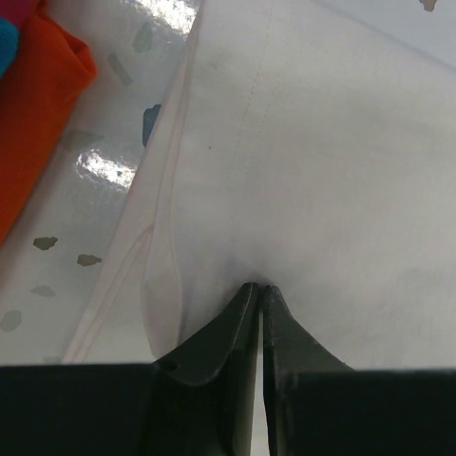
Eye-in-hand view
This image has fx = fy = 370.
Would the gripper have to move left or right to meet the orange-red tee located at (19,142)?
To line up with the orange-red tee located at (19,142), the gripper must shift left.

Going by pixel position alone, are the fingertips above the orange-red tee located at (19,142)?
No.

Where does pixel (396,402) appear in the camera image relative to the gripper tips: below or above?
In the camera image, pixel (396,402) is below the gripper tips.

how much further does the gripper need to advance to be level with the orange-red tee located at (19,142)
The approach depth from the fingertips to the orange-red tee located at (19,142) is about 0.011 meters.

